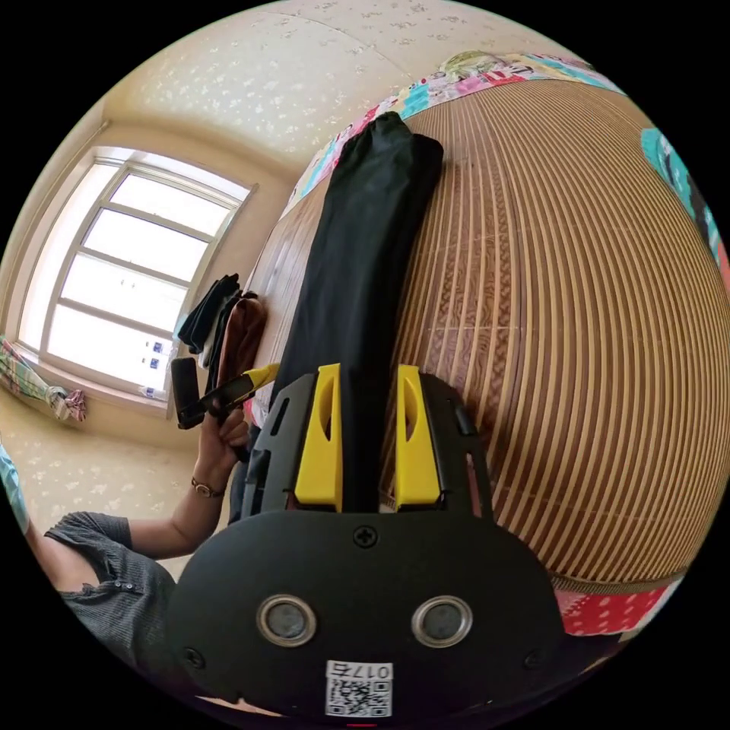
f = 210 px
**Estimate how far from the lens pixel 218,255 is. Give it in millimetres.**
About 1336 mm

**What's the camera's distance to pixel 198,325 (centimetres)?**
About 73.1 cm

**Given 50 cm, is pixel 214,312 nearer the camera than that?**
No

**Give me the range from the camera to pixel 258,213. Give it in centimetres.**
About 143.4 cm

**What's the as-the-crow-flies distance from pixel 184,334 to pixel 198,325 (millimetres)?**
About 95 mm

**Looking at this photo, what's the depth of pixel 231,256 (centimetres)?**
About 140.3 cm

